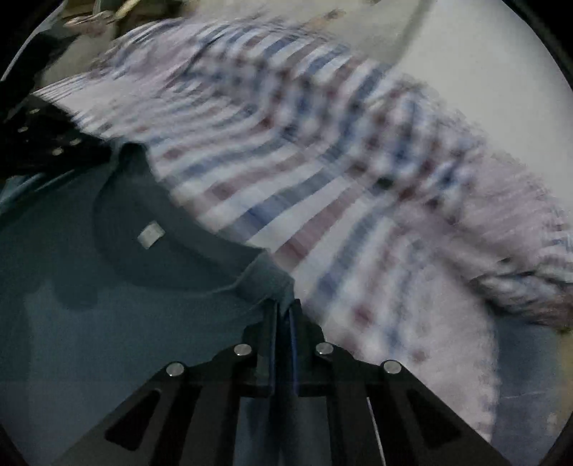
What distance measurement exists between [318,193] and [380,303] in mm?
164

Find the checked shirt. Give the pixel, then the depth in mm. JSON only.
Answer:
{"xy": [322, 161], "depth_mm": 351}

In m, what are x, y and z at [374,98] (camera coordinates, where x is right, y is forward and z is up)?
(0.146, 0.275, 0.240)

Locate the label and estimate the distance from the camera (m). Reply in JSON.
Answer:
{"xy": [150, 235], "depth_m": 0.167}

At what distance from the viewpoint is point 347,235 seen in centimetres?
27.2

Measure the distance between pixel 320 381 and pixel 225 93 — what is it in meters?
0.485

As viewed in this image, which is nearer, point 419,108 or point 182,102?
point 419,108

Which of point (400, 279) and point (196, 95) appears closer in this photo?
point (400, 279)

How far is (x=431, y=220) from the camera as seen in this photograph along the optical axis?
1.054ft

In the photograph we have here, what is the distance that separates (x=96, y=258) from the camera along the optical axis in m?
0.139

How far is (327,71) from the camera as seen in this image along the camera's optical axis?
277 millimetres

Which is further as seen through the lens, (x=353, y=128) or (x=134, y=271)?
(x=353, y=128)

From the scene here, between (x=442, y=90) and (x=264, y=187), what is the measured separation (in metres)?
0.491

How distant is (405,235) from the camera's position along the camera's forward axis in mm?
331

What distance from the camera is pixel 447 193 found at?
28.1cm

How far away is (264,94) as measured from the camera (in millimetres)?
337

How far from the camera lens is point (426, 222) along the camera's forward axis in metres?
0.328

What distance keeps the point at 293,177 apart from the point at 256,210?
9.6cm

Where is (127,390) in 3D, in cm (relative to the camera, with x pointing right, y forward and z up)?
(-10.5, 9.7, -9.6)
